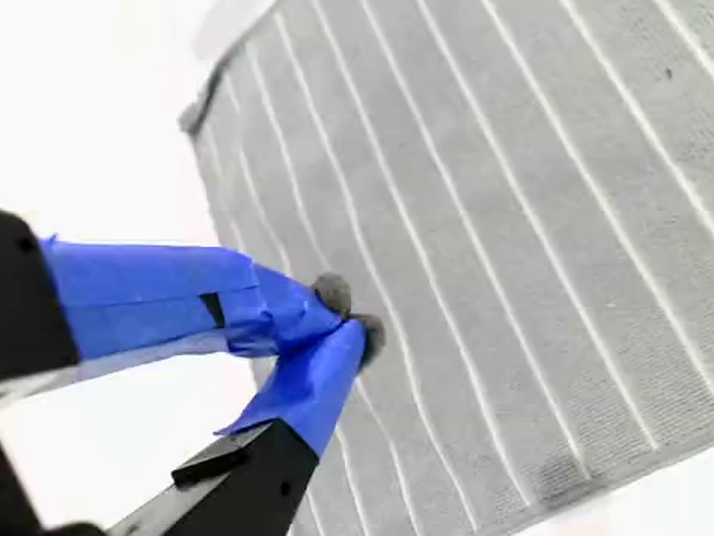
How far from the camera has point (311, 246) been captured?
354 millimetres

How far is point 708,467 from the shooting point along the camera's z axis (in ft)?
0.687

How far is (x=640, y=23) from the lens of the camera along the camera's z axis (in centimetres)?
24.7

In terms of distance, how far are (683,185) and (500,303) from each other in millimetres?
81

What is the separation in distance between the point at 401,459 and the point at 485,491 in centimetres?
4.4

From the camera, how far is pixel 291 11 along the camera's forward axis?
0.396m

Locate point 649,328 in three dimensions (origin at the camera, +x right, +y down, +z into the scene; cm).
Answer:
(10.0, 2.1, 22.8)

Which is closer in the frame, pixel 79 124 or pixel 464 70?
pixel 464 70

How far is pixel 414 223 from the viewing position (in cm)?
30.7

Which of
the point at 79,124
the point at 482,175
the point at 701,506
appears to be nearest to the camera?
the point at 701,506

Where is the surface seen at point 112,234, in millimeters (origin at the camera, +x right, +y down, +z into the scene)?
(-177, -25, 509)

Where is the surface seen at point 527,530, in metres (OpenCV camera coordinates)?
(0.063, 0.097, 0.250)

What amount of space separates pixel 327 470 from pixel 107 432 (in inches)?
7.98

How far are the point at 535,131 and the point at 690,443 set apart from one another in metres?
0.130

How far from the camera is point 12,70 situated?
27.87 inches

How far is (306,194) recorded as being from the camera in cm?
36.2

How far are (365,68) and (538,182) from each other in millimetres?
124

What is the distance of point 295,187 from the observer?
1.209 feet

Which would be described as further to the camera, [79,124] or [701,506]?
[79,124]

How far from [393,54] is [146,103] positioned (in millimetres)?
239

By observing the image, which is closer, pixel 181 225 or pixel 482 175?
pixel 482 175

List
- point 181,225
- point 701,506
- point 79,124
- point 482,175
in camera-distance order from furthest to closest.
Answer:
point 79,124 > point 181,225 > point 482,175 > point 701,506

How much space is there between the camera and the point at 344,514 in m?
0.316
